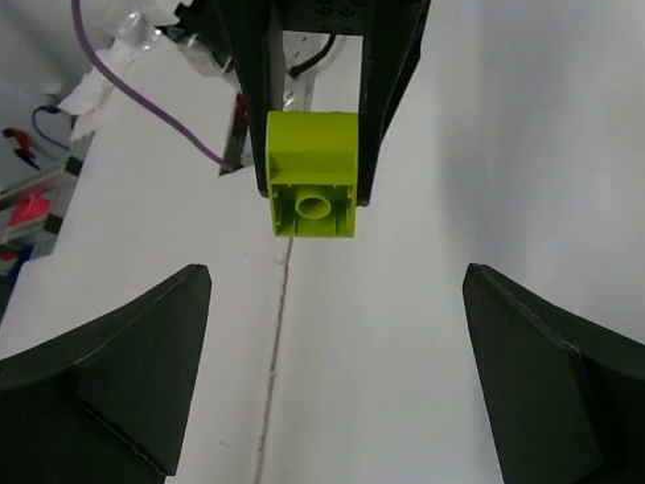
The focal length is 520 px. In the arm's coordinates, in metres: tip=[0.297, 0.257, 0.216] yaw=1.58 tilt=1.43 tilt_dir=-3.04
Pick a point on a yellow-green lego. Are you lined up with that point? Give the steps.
Yellow-green lego: at (313, 191)
Spot straight below the gripper: (554, 403)
Offset right in the picture ≈ -0.019 m
Offset up in the picture ≈ 0.044 m
Picture right, in the arm's axes = (cos(yaw), sin(yaw)) = (cos(1.58), sin(1.58)) = (-0.009, 1.000)
Picture up, in the arm's axes = (-sin(yaw), cos(yaw)) = (-1.000, -0.009)
Move = offset right × picture right + offset up × picture up = -0.019 × (-0.009, 1.000) + 0.044 × (-1.000, -0.009) = (-0.044, -0.019) m
New position = tip + move = (0.297, 0.257) + (-0.044, -0.019) = (0.253, 0.238) m
Distance to move = √((-0.044)² + (-0.019)²) = 0.048 m
Lined up (within 0.02 m)? 0.048 ≥ 0.02, so no
